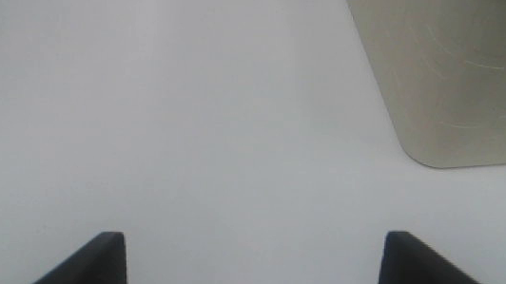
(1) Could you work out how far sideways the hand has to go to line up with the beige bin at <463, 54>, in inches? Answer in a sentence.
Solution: The sideways correction needed to align the end effector with the beige bin at <463, 54> is 5.8 inches to the right.
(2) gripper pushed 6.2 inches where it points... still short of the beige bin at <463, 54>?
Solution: yep
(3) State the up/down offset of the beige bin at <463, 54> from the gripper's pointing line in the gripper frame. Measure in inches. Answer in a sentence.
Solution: To line the gripper up with the beige bin at <463, 54> in its own frame, it must move 0.5 inches up.
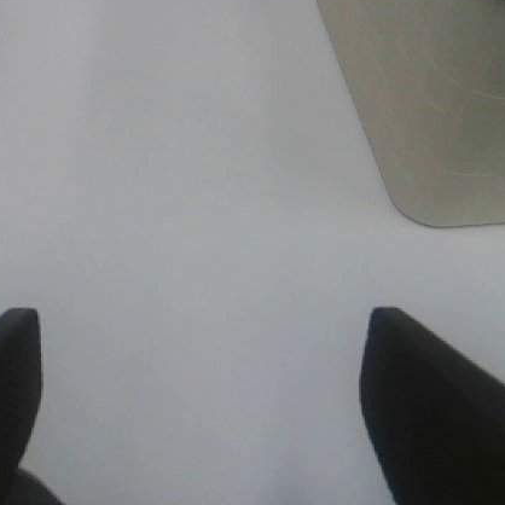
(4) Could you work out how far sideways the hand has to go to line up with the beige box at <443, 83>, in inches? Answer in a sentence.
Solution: The sideways correction needed to align the end effector with the beige box at <443, 83> is 5.5 inches to the right.
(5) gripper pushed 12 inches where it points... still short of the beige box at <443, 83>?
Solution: nope
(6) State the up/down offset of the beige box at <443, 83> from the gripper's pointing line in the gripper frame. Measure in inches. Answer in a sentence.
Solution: To line the gripper up with the beige box at <443, 83> in its own frame, it must move 0.3 inches up.
